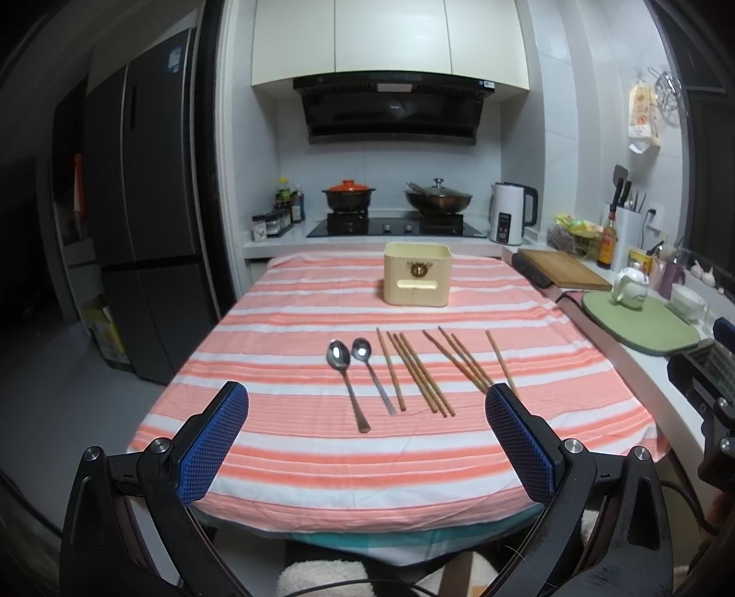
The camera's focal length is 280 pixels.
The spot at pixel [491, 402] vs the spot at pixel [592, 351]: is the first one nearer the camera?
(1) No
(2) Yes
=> 2
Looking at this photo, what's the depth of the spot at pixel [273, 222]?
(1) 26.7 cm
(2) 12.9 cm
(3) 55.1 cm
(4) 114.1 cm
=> 4
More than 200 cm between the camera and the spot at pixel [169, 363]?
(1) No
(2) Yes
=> 1
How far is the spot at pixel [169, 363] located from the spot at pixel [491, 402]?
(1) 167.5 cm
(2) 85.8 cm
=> 1
